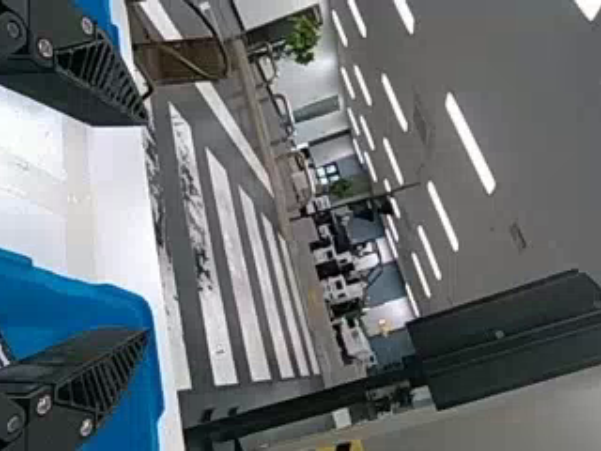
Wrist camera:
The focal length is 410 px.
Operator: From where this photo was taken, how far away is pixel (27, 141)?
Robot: The depth is 44.3 centimeters.
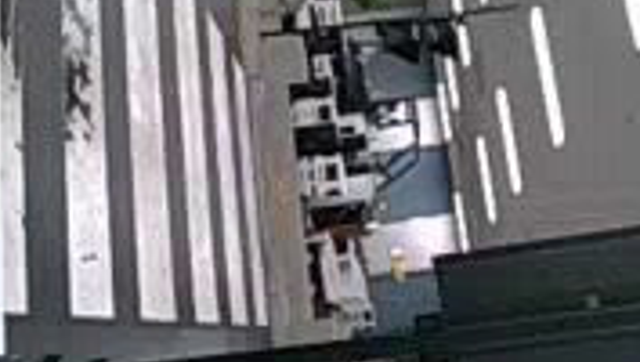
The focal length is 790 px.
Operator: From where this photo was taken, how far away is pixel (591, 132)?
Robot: The depth is 586.5 centimeters.
